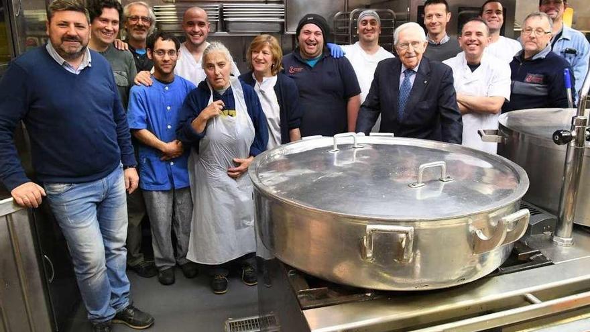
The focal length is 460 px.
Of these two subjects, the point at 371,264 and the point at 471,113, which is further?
the point at 471,113

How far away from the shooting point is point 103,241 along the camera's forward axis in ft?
6.46

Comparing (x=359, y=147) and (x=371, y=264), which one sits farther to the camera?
(x=359, y=147)

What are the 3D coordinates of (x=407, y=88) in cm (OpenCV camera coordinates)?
(49, -34, 198)

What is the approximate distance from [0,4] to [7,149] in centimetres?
62

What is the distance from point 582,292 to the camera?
1.07m

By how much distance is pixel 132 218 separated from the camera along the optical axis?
253 centimetres

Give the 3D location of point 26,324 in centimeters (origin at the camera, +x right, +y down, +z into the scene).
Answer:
(-104, 62, 177)

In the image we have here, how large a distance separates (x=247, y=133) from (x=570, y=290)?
5.12 ft

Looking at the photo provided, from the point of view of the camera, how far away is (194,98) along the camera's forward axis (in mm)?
2248

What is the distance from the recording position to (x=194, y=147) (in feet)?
7.62

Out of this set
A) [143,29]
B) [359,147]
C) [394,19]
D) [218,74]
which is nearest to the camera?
[359,147]

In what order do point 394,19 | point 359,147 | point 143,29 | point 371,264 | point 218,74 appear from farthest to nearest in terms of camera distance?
1. point 394,19
2. point 143,29
3. point 218,74
4. point 359,147
5. point 371,264

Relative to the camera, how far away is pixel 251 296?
2.37 metres

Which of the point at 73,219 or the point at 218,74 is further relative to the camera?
the point at 218,74

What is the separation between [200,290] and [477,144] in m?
1.63

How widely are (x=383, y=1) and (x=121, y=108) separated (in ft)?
9.72

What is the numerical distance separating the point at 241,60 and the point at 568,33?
105 inches

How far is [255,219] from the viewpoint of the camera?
49.3 inches

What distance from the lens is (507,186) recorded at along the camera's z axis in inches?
42.6

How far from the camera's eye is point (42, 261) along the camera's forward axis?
1.84 meters

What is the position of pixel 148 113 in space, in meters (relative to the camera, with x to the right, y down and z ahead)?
(-0.73, -0.26, 2.28)

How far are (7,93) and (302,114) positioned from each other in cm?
138
